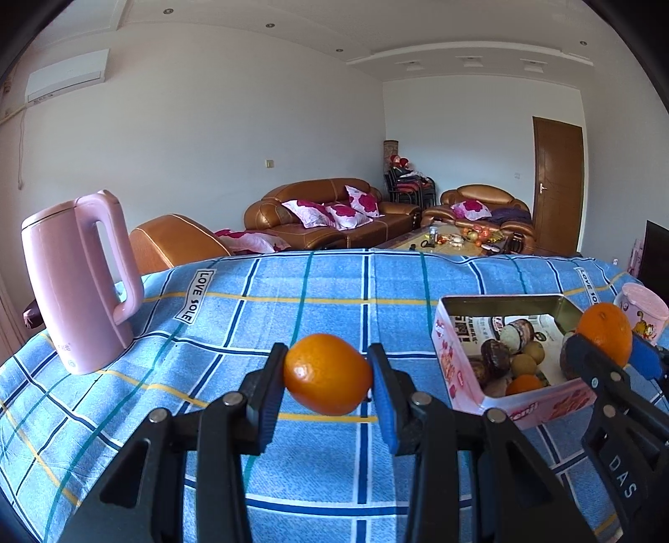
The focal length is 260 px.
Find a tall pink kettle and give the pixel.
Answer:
[80, 284]

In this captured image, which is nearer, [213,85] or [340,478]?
[340,478]

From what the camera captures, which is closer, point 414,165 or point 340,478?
point 340,478

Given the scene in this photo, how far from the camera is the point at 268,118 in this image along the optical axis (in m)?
2.28

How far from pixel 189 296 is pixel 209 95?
2456 mm

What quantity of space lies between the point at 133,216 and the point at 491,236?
2.92 metres

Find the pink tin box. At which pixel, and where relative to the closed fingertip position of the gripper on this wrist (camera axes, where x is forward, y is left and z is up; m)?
(519, 401), offset (-0.006, -0.131, -0.044)

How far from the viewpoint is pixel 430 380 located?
21.2 centimetres

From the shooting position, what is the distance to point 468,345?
9.56 inches

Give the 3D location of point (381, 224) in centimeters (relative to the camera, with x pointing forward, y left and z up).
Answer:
(260.6, -57.0, 65.1)

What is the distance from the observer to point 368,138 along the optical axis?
11.696 feet

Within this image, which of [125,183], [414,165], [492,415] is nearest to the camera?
[492,415]

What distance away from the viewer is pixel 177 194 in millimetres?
1835

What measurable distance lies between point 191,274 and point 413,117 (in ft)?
14.91

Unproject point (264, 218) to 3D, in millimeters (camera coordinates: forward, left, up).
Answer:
(2257, 581, 623)

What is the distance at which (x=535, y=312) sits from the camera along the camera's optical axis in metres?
0.25

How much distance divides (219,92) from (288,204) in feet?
4.56

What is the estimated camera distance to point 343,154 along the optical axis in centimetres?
324.3

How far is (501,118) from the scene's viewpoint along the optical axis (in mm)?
2586
